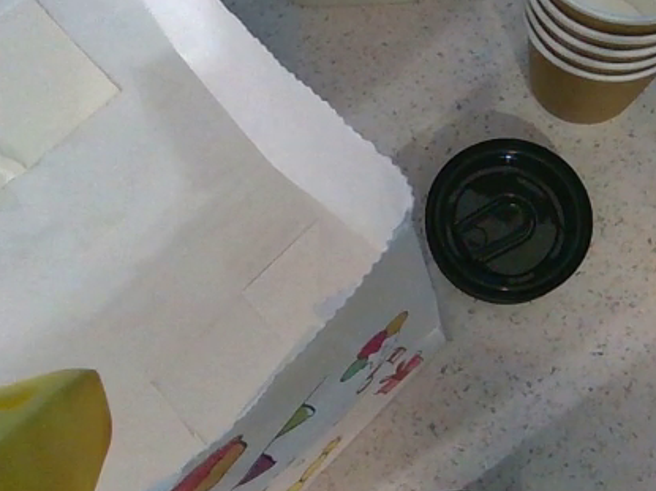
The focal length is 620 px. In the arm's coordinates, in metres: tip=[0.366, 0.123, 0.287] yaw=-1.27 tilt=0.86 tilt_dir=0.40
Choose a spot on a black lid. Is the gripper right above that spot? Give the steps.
Black lid: pixel (509, 212)
Where the gripper would land: (442, 419)
Error right in the image ≈ 0.044 m
Error up in the image ≈ 0.109 m
Image right, in the arm's axes = (cos(yaw), sin(yaw)) = (cos(-1.27), sin(-1.27)) = (0.296, -0.955)
Image up, in the arm's axes = (-sin(yaw), cos(yaw)) = (0.955, 0.296)
Move = error right × image right + error up × image up = 0.044 × (0.296, -0.955) + 0.109 × (0.955, 0.296) = (0.117, -0.010) m
Target = tip + move = (0.366, 0.123) + (0.117, -0.010) = (0.483, 0.113) m
Distance to move = √(0.117² + (-0.010)²) = 0.117 m
Lined up (within 0.02 m)? 0.117 ≥ 0.02, so no
